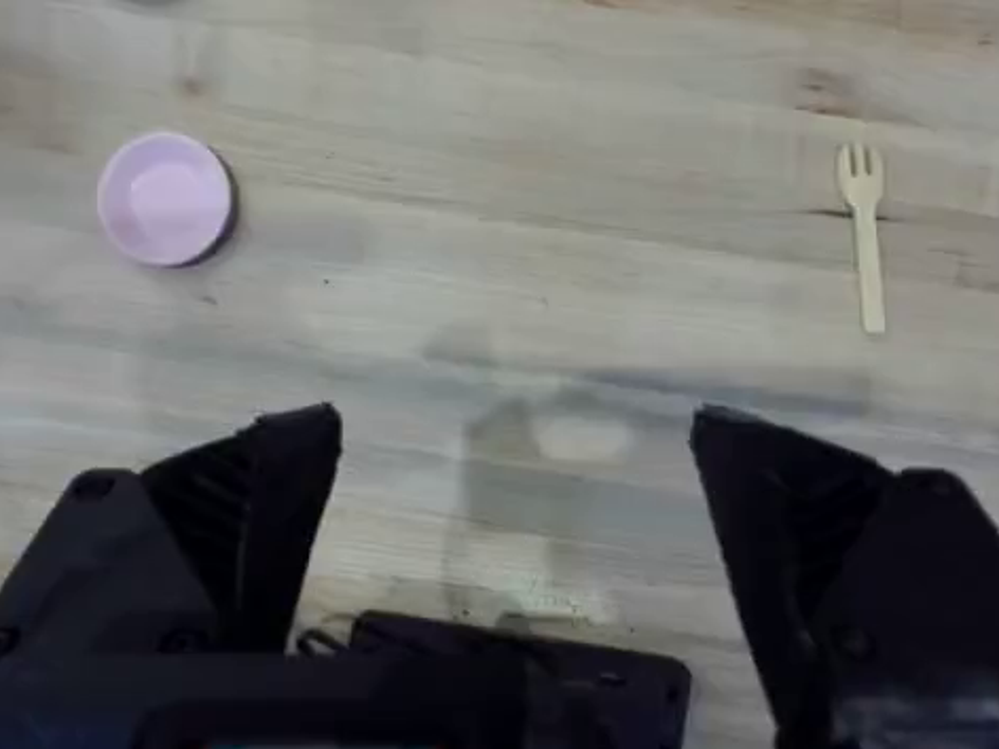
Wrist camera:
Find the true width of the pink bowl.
0.081 m
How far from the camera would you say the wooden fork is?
0.462 m
